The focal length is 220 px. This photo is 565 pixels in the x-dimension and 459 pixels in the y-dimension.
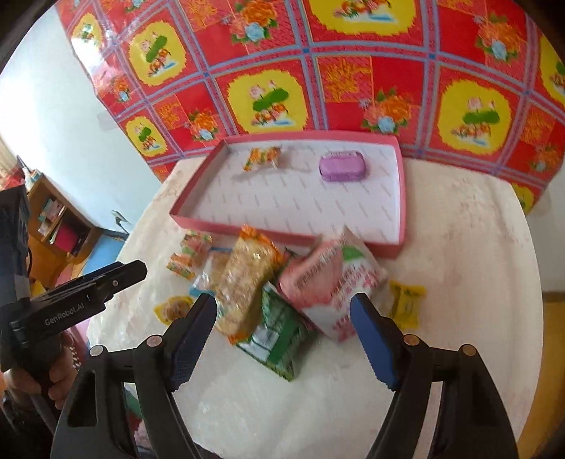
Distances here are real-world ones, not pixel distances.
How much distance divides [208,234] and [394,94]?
29.3cm

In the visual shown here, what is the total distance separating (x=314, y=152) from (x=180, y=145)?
0.27 m

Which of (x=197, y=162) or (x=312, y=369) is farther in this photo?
(x=197, y=162)

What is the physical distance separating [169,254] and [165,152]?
267 millimetres

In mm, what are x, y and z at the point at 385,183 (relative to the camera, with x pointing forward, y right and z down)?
(246, 126, -58)

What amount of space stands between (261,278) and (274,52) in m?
0.26

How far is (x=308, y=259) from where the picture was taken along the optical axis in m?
0.15

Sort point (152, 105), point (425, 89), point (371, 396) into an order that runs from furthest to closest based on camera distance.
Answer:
point (152, 105)
point (425, 89)
point (371, 396)

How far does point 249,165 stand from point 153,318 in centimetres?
24.1

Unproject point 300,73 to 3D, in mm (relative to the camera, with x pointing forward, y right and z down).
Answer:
(224, 21, -195)

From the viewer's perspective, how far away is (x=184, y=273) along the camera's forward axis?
0.22 metres

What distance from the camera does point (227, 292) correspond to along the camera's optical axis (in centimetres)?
18.4

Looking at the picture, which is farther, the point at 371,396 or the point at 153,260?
the point at 153,260

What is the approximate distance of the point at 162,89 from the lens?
270mm

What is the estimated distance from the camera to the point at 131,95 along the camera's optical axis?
283 mm

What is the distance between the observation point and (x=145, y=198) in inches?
26.37

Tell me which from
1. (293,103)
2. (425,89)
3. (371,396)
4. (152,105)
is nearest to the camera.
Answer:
(371,396)

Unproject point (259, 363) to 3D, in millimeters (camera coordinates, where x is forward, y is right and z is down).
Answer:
(168, -21, 119)

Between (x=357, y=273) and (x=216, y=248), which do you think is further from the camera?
(x=216, y=248)

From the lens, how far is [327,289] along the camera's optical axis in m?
0.14

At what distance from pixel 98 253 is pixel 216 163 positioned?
163.7 centimetres

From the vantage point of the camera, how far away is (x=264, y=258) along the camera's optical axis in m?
0.18

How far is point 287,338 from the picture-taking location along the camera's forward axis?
0.470ft
